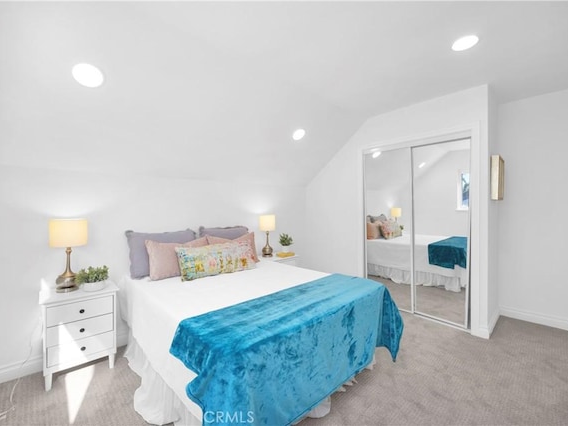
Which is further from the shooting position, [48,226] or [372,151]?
[372,151]

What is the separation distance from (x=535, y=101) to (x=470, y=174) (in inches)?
48.8

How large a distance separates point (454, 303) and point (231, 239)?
2.60m

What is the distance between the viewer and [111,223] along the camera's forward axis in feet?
9.02

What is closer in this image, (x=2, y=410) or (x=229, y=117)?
(x=2, y=410)

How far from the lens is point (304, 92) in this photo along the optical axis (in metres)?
2.85

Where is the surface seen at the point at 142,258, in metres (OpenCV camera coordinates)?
(-1.30, 0.42, 2.66)

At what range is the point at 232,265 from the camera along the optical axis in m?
2.80

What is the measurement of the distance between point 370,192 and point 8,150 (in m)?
3.59

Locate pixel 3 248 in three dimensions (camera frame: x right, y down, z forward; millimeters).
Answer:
(-2142, 273, 2239)

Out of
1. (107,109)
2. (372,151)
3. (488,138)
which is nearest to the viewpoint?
(107,109)

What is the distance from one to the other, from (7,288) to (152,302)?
4.05 feet

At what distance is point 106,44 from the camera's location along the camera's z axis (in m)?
1.81

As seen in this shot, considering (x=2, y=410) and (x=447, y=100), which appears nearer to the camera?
(x=2, y=410)

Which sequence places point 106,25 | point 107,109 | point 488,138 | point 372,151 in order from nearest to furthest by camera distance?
point 106,25 < point 107,109 < point 488,138 < point 372,151

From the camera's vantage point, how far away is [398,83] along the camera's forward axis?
8.91 ft

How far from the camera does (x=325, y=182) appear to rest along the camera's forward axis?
4363mm

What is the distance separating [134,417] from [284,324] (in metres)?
1.16

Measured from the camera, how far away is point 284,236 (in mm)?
4100

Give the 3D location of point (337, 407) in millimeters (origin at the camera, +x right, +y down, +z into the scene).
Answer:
(353, 1271, 1818)

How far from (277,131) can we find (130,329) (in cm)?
246

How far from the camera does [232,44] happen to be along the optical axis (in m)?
2.04

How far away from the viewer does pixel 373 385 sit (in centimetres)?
203
